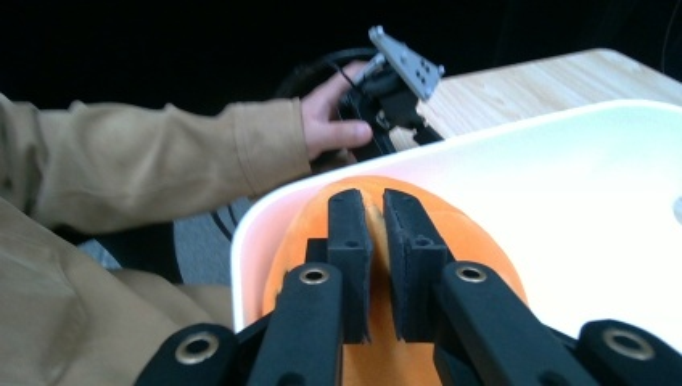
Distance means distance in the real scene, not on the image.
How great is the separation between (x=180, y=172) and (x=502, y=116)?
395mm

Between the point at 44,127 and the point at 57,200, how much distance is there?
0.214 ft

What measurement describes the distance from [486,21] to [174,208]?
4.139 ft

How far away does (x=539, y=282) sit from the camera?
27.0 cm

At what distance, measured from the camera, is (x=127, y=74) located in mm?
929

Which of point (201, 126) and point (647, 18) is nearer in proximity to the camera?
point (201, 126)

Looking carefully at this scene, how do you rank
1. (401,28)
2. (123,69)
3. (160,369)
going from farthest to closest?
(401,28), (123,69), (160,369)

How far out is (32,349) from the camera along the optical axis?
0.699 ft

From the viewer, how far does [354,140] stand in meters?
0.304

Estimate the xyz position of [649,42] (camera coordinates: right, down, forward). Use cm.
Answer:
(112.3, -55.0, 126.1)

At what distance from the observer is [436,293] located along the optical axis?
0.245ft

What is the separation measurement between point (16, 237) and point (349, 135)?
0.260 m

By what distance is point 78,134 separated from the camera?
11.88 inches

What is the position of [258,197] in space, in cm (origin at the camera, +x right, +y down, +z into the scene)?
(-8.1, 0.3, 34.7)

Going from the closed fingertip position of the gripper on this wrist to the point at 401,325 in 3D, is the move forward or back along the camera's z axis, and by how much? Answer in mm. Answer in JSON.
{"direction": "back", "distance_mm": 31}

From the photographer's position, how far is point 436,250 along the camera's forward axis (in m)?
0.077

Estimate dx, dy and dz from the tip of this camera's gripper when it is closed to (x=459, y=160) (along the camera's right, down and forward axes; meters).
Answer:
(0.059, -0.028, 0.086)

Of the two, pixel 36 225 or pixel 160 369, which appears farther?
pixel 36 225

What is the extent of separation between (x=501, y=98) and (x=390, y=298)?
18.76 inches

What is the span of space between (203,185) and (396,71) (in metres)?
0.198

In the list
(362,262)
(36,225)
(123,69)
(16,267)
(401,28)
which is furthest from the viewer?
(401,28)

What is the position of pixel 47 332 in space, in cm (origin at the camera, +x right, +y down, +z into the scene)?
(-18.8, 8.9, 22.4)

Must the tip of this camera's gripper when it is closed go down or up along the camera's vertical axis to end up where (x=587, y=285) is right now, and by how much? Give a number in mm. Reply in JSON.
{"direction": "down", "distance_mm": 62}

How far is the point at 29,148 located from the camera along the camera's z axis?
29.2 centimetres

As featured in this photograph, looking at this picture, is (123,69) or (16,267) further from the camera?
(123,69)

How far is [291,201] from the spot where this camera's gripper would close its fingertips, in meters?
0.070

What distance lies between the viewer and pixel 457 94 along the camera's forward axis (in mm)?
504
